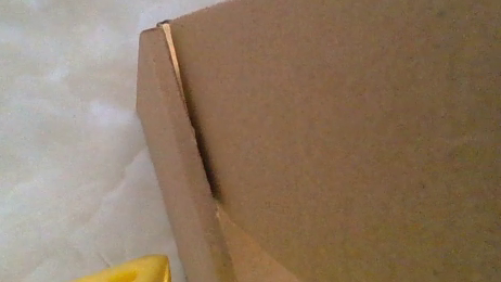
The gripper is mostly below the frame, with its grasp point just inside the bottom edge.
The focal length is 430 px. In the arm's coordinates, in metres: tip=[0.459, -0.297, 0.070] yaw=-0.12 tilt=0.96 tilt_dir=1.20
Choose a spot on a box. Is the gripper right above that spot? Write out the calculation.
Box: pixel (393, 141)
Where the gripper would land: (237, 278)
Gap right in the picture ≈ -0.003 m
Gap up in the picture ≈ 0.008 m
Picture right, in the arm's axes = (cos(yaw), sin(yaw)) = (cos(-0.12), sin(-0.12)) = (0.993, -0.120)
Picture up, in the arm's axes = (-sin(yaw), cos(yaw)) = (0.120, 0.993)
Move = gap right × picture right + gap up × picture up = -0.003 × (0.993, -0.120) + 0.008 × (0.120, 0.993) = (-0.002, 0.008) m
Target = tip + move = (0.459, -0.297) + (-0.002, 0.008) = (0.457, -0.289) m
Distance to move = √((-0.002)² + 0.008²) = 0.008 m
Lined up (within 0.02 m)? 0.008 < 0.02, so yes
